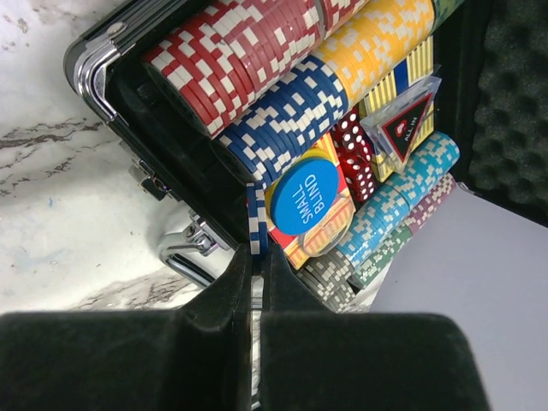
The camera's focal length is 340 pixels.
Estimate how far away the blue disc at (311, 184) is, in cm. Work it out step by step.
True span ≈ 4.8 cm
Edges: (278, 227), (330, 162)
Span in the image = √((330 - 278)² + (227 - 162)²) = 83 px
Distance from the camera = focal length × true span / span in the image = 340 × 4.8 / 83 = 19.7 cm
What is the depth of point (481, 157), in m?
0.309
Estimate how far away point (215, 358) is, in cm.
4.9
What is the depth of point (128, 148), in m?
0.144
